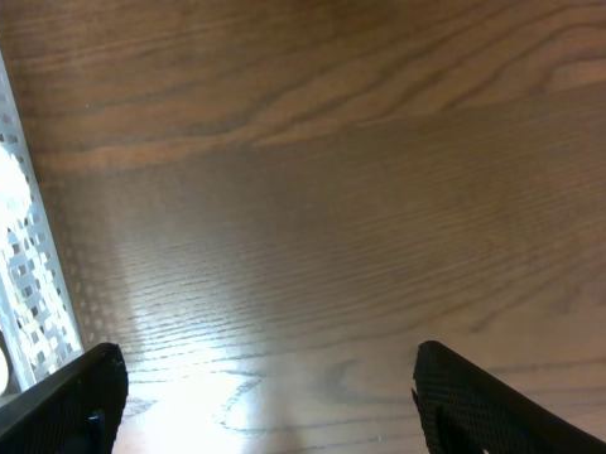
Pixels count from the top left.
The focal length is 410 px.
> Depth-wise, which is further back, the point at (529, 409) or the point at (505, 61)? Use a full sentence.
Looking at the point at (529, 409) and the point at (505, 61), the one further back is the point at (505, 61).
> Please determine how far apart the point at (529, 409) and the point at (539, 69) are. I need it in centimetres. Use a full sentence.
From the point at (529, 409) to the point at (539, 69) it is 32.4 centimetres.
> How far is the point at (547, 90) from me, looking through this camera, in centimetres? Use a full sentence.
From the viewpoint of this photo, the point at (547, 90) is 32.3 centimetres away.
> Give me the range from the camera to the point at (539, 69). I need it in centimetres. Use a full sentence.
The camera sees the point at (539, 69) at a depth of 32.0 centimetres.
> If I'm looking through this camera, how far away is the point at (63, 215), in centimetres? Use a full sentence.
The point at (63, 215) appears at a camera distance of 28.3 centimetres.
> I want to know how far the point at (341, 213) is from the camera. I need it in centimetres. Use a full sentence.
The point at (341, 213) lies at roughly 31.5 centimetres from the camera.
